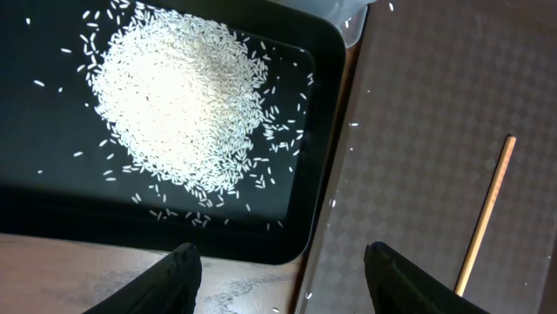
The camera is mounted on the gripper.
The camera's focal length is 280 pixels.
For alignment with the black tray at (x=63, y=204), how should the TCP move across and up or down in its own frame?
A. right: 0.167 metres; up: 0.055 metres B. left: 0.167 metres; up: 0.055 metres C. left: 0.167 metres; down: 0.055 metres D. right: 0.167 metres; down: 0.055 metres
C
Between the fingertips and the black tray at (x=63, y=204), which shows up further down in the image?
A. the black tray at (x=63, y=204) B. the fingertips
B
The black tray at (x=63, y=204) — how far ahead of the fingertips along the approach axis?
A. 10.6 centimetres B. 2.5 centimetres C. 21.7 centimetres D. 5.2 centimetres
A
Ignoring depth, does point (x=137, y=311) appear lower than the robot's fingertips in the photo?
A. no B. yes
B
